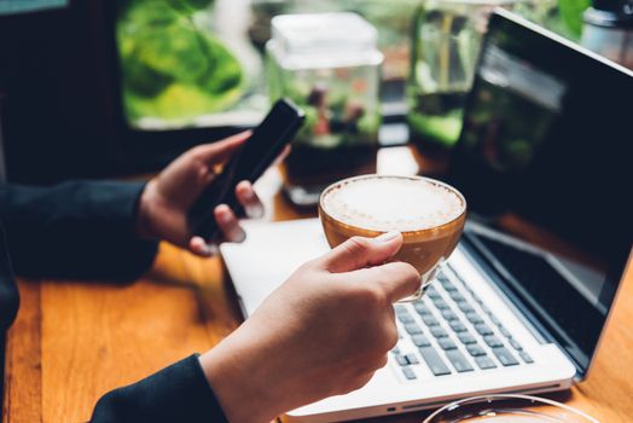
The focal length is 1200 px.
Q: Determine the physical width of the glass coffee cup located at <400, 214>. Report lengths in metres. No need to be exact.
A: approx. 0.09 metres
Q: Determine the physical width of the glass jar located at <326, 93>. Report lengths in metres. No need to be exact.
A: approx. 0.10 metres
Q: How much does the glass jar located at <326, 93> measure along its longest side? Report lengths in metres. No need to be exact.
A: approx. 0.17 metres
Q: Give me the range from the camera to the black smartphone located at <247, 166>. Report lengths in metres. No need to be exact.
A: approx. 0.96 metres
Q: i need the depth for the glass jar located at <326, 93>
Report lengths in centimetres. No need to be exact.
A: approx. 108 centimetres
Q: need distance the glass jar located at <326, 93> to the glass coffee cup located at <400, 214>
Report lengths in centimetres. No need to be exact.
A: approx. 33 centimetres
